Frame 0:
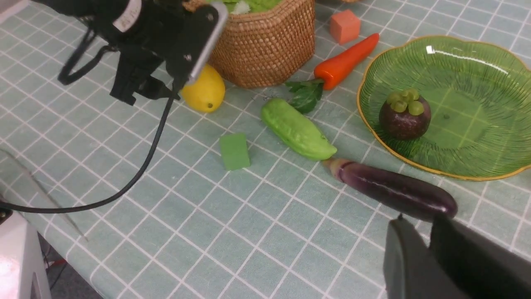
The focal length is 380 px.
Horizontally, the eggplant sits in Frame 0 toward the right.
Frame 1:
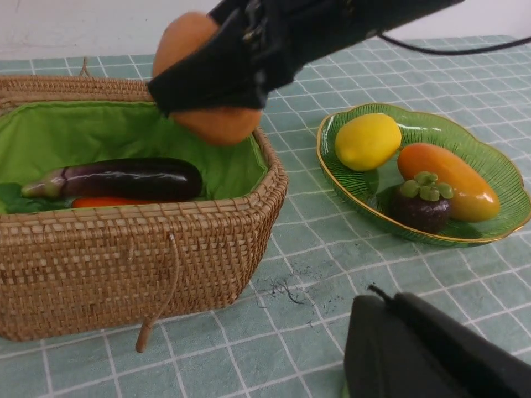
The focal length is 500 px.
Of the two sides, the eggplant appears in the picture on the left.
